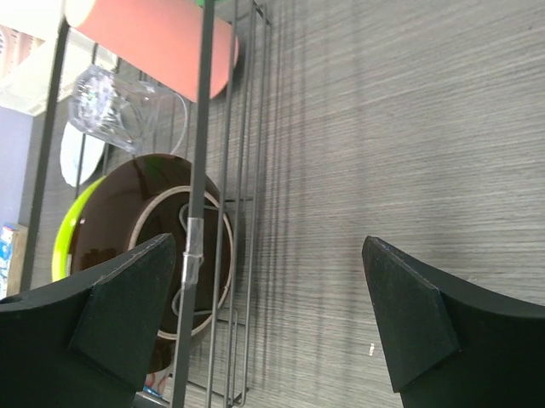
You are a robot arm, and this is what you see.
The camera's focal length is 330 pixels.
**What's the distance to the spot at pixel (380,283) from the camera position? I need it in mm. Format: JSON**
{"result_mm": 126}

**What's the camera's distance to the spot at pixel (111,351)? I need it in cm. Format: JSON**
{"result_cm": 9}

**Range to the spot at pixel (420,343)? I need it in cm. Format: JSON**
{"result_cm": 9}

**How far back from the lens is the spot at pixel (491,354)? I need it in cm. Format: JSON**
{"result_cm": 6}

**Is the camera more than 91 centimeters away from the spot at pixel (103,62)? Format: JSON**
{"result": false}

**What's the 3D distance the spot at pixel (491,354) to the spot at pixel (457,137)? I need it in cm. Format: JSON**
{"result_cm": 20}

